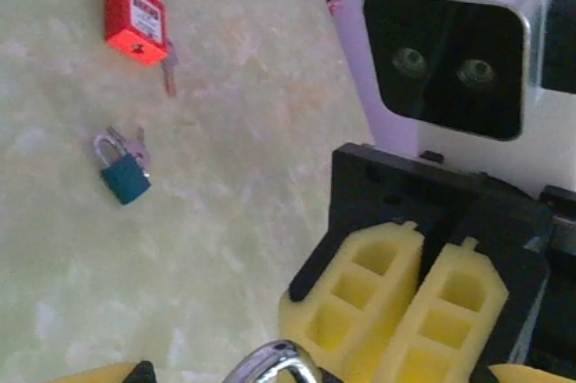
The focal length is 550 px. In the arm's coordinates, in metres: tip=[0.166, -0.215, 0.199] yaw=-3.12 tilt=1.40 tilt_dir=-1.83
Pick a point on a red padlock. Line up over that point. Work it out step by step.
Red padlock: at (133, 13)
Going straight down, the gripper lands at: (300, 360)
Error right in the picture ≈ 0.017 m, after correcting for the viewing angle (in raw pixels, the point is left of the landing spot)
Error up in the picture ≈ 0.282 m
Picture right, in the arm's axes = (cos(yaw), sin(yaw)) = (cos(-3.12), sin(-3.12)) = (-1.000, -0.022)
Picture up, in the arm's axes = (-sin(yaw), cos(yaw)) = (0.022, -1.000)
Move = error right · picture right + error up · picture up = 0.017 · (-1.000, -0.022) + 0.282 · (0.022, -1.000) = (-0.011, -0.282) m
New position = tip + move = (0.166, -0.215) + (-0.011, -0.282) = (0.155, -0.497) m
Length of the move = √((-0.011)² + (-0.282)²) = 0.282 m
Lined up before moving (within 0.02 m)? 0.282 ≥ 0.02, so no
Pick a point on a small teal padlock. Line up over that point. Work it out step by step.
Small teal padlock: at (123, 173)
Going straight down, the gripper lands at: (300, 360)
Error right in the picture ≈ 0.058 m, after correcting for the viewing angle (in raw pixels, the point is left of the landing spot)
Error up in the picture ≈ 0.176 m
Picture right, in the arm's axes = (cos(yaw), sin(yaw)) = (cos(-3.12), sin(-3.12)) = (-1.000, -0.022)
Picture up, in the arm's axes = (-sin(yaw), cos(yaw)) = (0.022, -1.000)
Move = error right · picture right + error up · picture up = 0.058 · (-1.000, -0.022) + 0.176 · (0.022, -1.000) = (-0.054, -0.177) m
New position = tip + move = (0.166, -0.215) + (-0.054, -0.177) = (0.112, -0.392) m
Length of the move = √((-0.054)² + (-0.177)²) = 0.185 m
Lined up before moving (within 0.02 m)? 0.185 ≥ 0.02, so no
